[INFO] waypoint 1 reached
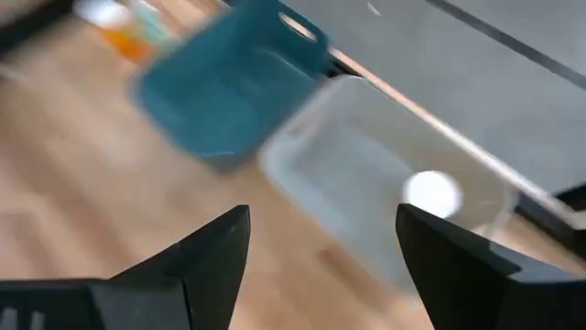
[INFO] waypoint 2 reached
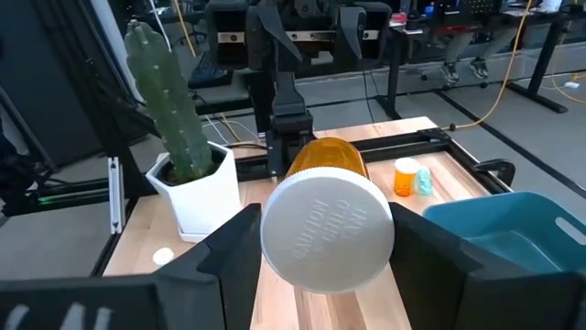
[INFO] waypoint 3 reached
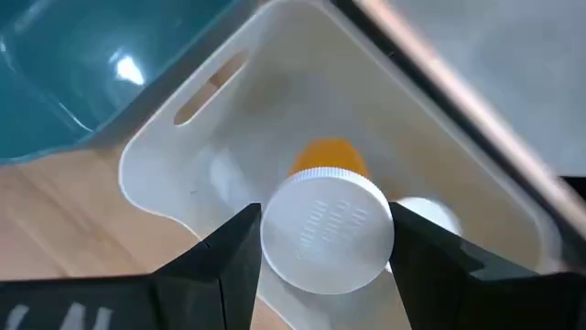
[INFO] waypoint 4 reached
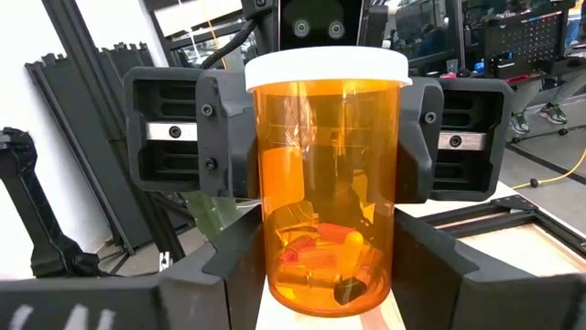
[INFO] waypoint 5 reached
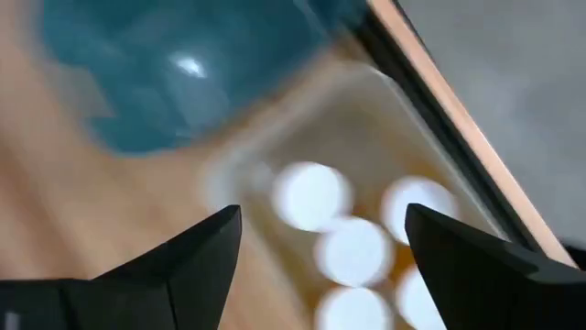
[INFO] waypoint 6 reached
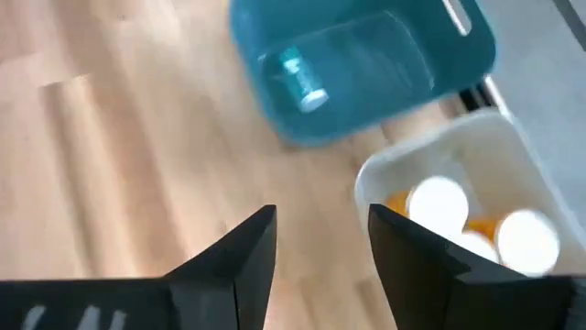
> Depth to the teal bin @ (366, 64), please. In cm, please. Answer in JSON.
{"estimate_cm": 31.0}
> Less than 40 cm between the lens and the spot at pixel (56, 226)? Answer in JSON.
{"estimate": true}
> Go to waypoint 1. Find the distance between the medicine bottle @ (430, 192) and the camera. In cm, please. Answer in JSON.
{"estimate_cm": 27.5}
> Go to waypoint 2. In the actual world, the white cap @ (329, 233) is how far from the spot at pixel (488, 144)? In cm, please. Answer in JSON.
{"estimate_cm": 260.1}
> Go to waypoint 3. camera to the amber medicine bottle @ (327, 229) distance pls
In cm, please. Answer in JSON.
{"estimate_cm": 8.9}
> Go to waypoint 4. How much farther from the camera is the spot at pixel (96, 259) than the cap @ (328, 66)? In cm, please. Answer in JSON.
{"estimate_cm": 60.1}
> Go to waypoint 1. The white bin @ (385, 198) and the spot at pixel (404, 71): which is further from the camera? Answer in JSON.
{"estimate": "spot at pixel (404, 71)"}
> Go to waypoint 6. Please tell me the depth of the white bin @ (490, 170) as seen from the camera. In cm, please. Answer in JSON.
{"estimate_cm": 26.5}
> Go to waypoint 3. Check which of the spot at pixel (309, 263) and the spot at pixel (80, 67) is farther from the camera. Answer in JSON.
{"estimate": "spot at pixel (80, 67)"}
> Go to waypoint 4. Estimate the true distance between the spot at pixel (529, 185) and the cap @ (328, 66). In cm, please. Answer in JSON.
{"estimate_cm": 270.2}
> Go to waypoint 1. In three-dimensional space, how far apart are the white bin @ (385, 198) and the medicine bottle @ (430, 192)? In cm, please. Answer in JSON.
{"estimate_cm": 6.7}
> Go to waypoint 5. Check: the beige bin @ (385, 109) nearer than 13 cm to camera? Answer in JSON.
{"estimate": false}
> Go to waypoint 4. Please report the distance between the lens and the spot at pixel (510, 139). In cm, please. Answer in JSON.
{"estimate_cm": 292.6}
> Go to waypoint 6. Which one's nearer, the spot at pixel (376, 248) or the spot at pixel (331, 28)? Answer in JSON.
{"estimate": "spot at pixel (376, 248)"}
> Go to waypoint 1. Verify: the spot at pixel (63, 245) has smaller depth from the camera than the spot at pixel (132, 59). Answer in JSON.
{"estimate": true}
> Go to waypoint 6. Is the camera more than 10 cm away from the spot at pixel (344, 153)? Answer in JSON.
{"estimate": true}
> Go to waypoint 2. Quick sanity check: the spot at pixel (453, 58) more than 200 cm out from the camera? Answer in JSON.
{"estimate": true}
